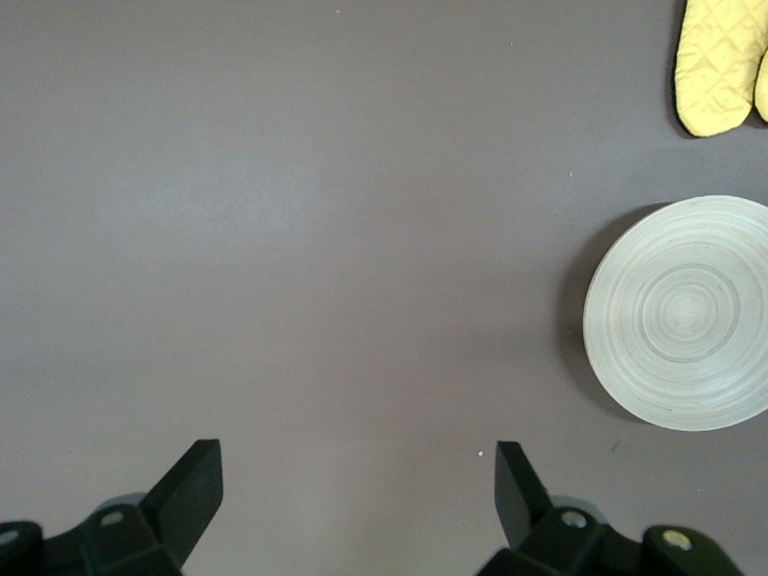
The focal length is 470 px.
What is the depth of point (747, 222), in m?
0.56
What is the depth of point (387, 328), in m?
0.62
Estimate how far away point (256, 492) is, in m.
0.65
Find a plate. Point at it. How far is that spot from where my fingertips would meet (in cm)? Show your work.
Where the fingertips would meet: at (358, 469), depth ≈ 16.4 cm
Plate: at (676, 309), depth ≈ 60.0 cm
Forward = object depth - fingertip depth = 60.0 - 16.4 = 43.6 cm
Right of the fingertips ≈ 38.5 cm
Down from the fingertips ≈ -4.2 cm
Straight-line distance = √(forward² + right² + down²) = √(43.6² + 38.5² + (-4.2)²) = 58.3 cm
